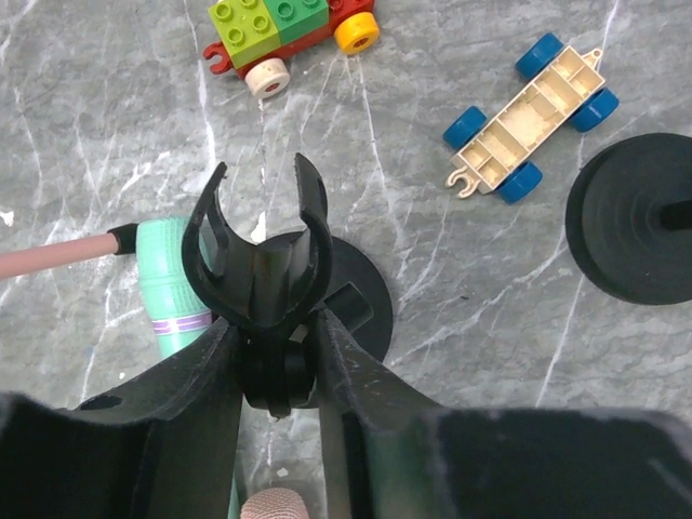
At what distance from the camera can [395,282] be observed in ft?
1.036

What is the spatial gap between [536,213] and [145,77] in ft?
0.917

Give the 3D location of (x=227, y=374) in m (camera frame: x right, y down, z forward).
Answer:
(-0.027, 0.026, 0.103)

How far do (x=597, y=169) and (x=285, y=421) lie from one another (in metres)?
0.258

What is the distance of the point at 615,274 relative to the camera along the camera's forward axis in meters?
0.309

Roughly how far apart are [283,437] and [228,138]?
20.5 cm

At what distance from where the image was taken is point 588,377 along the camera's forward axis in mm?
322

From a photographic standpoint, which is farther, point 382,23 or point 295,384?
point 382,23

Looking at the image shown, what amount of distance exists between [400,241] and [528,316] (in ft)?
0.320

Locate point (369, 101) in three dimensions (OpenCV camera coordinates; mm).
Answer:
(15, -106, 316)

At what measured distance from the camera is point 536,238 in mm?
321

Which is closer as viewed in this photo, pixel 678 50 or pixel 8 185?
pixel 8 185

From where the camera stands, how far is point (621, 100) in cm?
32.4

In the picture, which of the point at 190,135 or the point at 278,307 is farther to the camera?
the point at 190,135

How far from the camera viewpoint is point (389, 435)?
4.4 cm

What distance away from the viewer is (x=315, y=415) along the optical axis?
0.313 m

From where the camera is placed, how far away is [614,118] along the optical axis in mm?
323

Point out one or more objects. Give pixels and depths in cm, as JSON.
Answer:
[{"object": "empty clip", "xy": [266, 283], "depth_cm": 12.5}]
